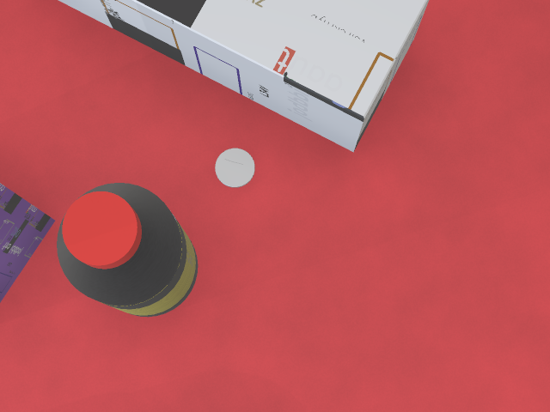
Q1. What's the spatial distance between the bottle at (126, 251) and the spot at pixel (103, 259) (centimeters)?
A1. 1.0 centimeters

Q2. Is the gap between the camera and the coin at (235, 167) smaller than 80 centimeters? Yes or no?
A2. yes

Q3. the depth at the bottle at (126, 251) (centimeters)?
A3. 40.1 centimeters

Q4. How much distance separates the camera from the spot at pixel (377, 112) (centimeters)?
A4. 56.0 centimeters

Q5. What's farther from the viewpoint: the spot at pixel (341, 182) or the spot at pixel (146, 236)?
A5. the spot at pixel (341, 182)

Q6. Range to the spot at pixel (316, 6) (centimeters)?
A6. 49.0 centimeters

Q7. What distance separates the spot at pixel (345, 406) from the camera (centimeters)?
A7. 53.4 centimeters

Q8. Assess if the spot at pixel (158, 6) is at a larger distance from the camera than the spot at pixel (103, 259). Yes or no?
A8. yes

